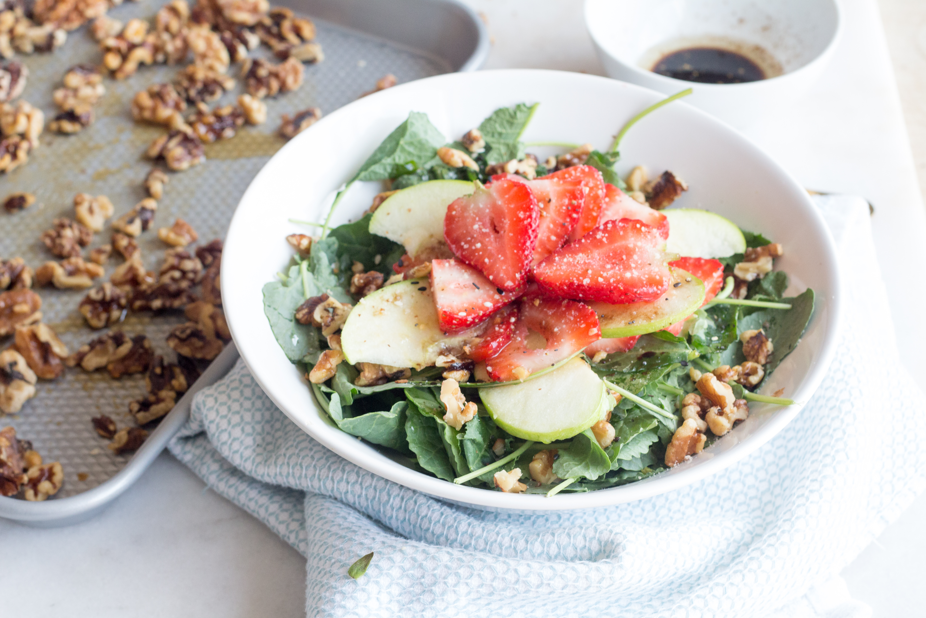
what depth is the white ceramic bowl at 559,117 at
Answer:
43.2 centimetres
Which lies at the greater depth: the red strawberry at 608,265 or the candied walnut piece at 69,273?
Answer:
the candied walnut piece
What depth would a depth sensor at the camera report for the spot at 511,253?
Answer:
36.3 centimetres
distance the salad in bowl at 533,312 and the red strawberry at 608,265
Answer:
3.1 centimetres
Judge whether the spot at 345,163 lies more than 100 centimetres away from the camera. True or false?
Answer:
false
